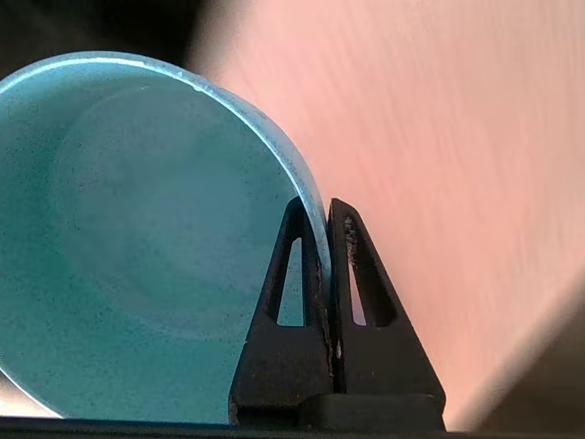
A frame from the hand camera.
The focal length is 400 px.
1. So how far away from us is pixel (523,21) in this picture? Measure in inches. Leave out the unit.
8.5
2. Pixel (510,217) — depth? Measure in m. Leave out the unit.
0.259
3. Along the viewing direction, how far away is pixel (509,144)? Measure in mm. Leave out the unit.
241
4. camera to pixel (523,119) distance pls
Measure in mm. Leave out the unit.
236
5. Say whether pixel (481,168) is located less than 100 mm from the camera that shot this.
no
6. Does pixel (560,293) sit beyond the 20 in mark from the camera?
no
